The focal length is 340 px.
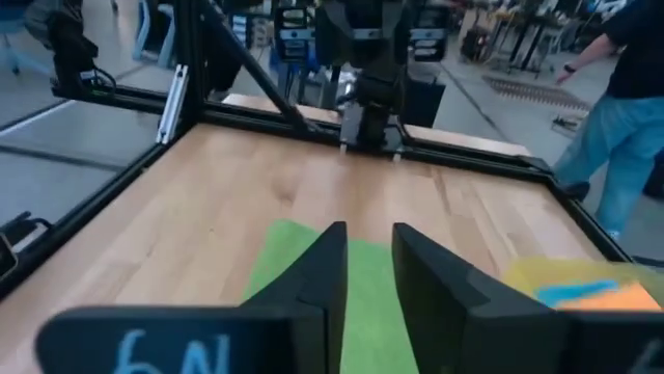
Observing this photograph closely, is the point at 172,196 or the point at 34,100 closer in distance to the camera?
the point at 172,196

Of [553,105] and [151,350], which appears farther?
[553,105]

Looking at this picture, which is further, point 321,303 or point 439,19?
point 439,19

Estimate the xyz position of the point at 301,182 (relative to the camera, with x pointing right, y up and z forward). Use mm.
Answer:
(-49, 7, 546)

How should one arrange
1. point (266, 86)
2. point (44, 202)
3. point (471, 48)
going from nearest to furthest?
point (266, 86)
point (44, 202)
point (471, 48)

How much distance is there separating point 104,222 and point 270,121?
0.36 meters

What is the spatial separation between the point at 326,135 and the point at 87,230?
416 mm

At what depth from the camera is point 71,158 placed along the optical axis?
168.6 centimetres

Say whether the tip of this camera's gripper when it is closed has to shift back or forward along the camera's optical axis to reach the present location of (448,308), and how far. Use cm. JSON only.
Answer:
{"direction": "back", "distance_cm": 4.4}

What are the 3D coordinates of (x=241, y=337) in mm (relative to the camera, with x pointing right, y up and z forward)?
(-9, -15, 35)

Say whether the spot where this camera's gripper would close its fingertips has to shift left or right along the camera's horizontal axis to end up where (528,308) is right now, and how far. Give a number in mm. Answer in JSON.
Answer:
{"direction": "right", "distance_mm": 25}

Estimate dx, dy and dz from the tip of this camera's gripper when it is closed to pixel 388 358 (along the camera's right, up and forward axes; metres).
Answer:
(0.043, -0.145, 0.209)

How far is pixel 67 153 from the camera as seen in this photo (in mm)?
1722

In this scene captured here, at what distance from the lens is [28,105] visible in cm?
204.0

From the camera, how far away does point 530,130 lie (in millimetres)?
3155

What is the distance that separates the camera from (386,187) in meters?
0.58

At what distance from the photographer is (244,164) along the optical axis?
563 millimetres

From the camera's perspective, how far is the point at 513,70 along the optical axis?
4.90 m

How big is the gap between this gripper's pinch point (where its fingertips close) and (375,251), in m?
0.34

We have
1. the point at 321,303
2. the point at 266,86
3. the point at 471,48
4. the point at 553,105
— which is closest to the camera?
the point at 321,303

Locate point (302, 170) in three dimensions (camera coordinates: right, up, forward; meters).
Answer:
(-0.050, 0.027, 0.577)

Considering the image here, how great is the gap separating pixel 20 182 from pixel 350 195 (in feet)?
5.57

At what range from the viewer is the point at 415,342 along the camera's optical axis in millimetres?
83

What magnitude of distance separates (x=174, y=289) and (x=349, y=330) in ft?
0.60

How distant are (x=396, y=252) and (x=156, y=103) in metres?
0.67

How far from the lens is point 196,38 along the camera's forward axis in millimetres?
559

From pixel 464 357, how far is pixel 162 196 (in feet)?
1.56
